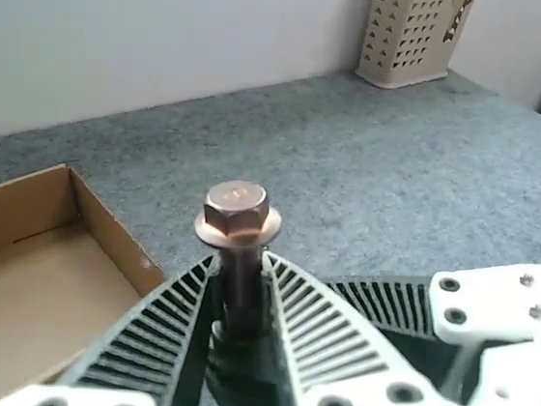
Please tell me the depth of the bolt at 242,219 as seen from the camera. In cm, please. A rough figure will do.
10 cm.
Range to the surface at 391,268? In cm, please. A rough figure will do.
35 cm.
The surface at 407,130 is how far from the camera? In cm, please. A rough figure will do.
53 cm.
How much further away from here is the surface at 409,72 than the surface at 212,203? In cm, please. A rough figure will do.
51 cm.
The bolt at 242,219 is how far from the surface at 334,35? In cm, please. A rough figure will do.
55 cm.
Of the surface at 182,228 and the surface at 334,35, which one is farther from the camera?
The surface at 334,35.
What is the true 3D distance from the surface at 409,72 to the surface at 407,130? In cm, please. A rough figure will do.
12 cm.
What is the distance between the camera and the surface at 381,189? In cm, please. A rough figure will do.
43 cm.
